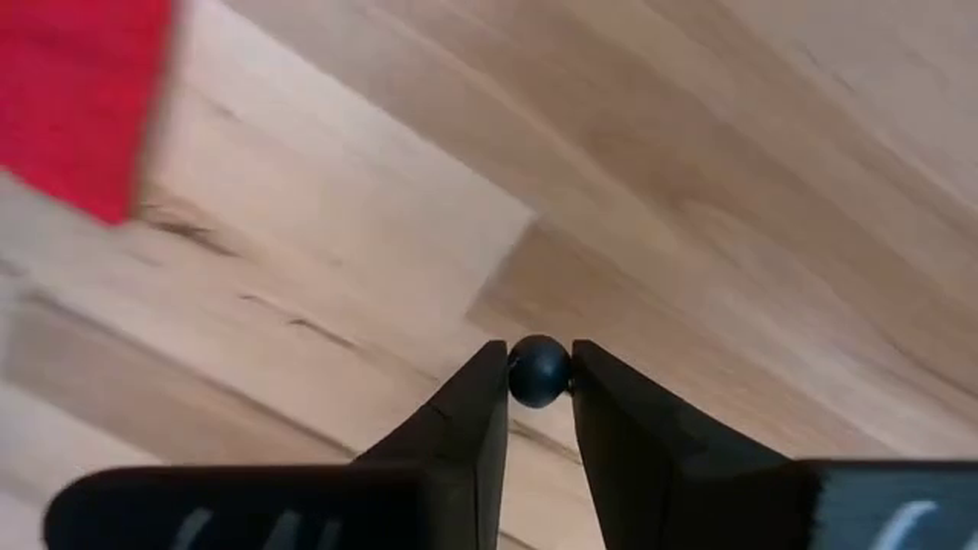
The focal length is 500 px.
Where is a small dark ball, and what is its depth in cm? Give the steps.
Pixel: (538, 353)
Endpoints: (540, 335), (540, 407)
Size in pixels = 407 − 335 = 72 px
Actual size ≈ 1.5 cm
Depth = focal length × actual size ÷ size in pixels = 500 × 1.5 ÷ 72 = 10.4 cm
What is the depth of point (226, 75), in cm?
10.5
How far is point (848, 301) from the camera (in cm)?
11.2
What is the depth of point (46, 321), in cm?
13.6
